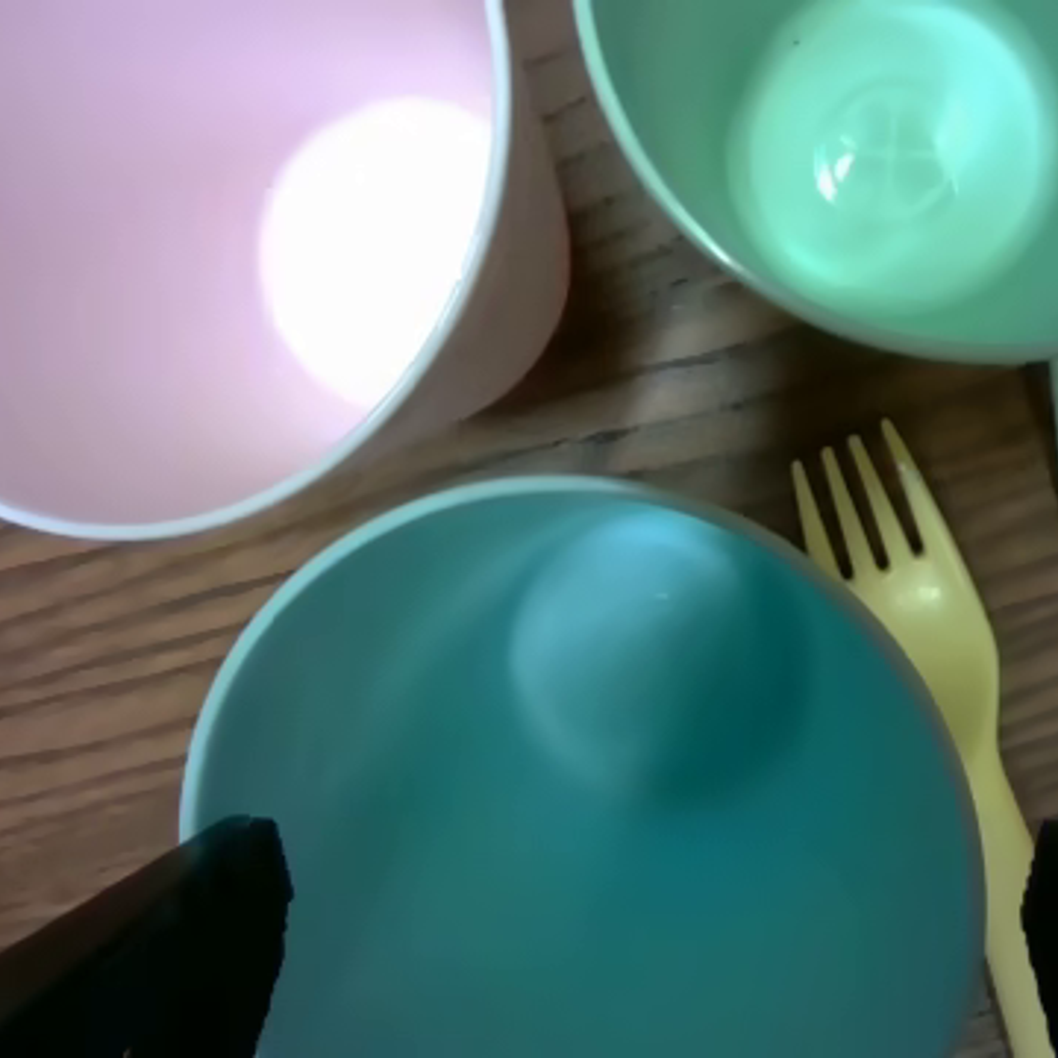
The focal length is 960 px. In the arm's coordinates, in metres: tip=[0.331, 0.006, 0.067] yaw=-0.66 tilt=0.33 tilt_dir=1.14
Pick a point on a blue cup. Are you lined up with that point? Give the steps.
Blue cup: at (589, 780)
Spot straight below the gripper: (673, 686)
Offset right in the picture ≈ -0.014 m
Offset up in the picture ≈ -0.016 m
Picture right, in the arm's axes = (cos(yaw), sin(yaw)) = (cos(-0.66), sin(-0.66)) = (0.790, -0.613)
Picture up, in the arm's axes = (-sin(yaw), cos(yaw)) = (0.613, 0.790)
Move = offset right × picture right + offset up × picture up = -0.014 × (0.790, -0.613) + (-0.016) × (0.613, 0.790) = (-0.021, -0.004) m
Target = tip + move = (0.331, 0.006) + (-0.021, -0.004) = (0.310, 0.002) m
Length of the move = √((-0.021)² + (-0.004)²) = 0.021 m
Lined up (within 0.02 m)? 0.021 ≥ 0.02, so no
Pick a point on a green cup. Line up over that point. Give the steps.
Green cup: at (1035, 148)
Spot straight below the gripper: (673, 686)
Offset right in the picture ≈ 0.058 m
Offset up in the picture ≈ 0.090 m
Picture right, in the arm's axes = (cos(yaw), sin(yaw)) = (cos(-0.66), sin(-0.66)) = (0.790, -0.613)
Picture up, in the arm's axes = (-sin(yaw), cos(yaw)) = (0.613, 0.790)
Move = offset right × picture right + offset up × picture up = 0.058 × (0.790, -0.613) + 0.090 × (0.613, 0.790) = (0.101, 0.036) m
Target = tip + move = (0.331, 0.006) + (0.101, 0.036) = (0.432, 0.042) m
Length of the move = √(0.101² + 0.036²) = 0.107 m
Lined up before moving (within 0.02 m)? 0.107 ≥ 0.02, so no
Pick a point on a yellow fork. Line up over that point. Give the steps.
Yellow fork: at (938, 612)
Spot straight below the gripper: (673, 686)
Offset right in the picture ≈ 0.044 m
Offset up in the picture ≈ 0.013 m
Picture right, in the arm's axes = (cos(yaw), sin(yaw)) = (cos(-0.66), sin(-0.66)) = (0.790, -0.613)
Picture up, in the arm's axes = (-sin(yaw), cos(yaw)) = (0.613, 0.790)
Move = offset right × picture right + offset up × picture up = 0.044 × (0.790, -0.613) + 0.013 × (0.613, 0.790) = (0.043, -0.017) m
Target = tip + move = (0.331, 0.006) + (0.043, -0.017) = (0.374, -0.011) m
Length of the move = √(0.043² + (-0.017)²) = 0.046 m
Lined up before moving (within 0.02 m)? 0.046 ≥ 0.02, so no
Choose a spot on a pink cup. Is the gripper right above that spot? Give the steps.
Pink cup: at (107, 239)
Spot straight below the gripper: (673, 686)
Offset right in the picture ≈ -0.074 m
Offset up in the picture ≈ 0.069 m
Picture right, in the arm's axes = (cos(yaw), sin(yaw)) = (cos(-0.66), sin(-0.66)) = (0.790, -0.613)
Picture up, in the arm's axes = (-sin(yaw), cos(yaw)) = (0.613, 0.790)
Move = offset right × picture right + offset up × picture up = -0.074 × (0.790, -0.613) + 0.069 × (0.613, 0.790) = (-0.016, 0.100) m
Target = tip + move = (0.331, 0.006) + (-0.016, 0.100) = (0.315, 0.106) m
Length of the move = √((-0.016)² + 0.100²) = 0.101 m
Lined up (within 0.02 m)? 0.101 ≥ 0.02, so no
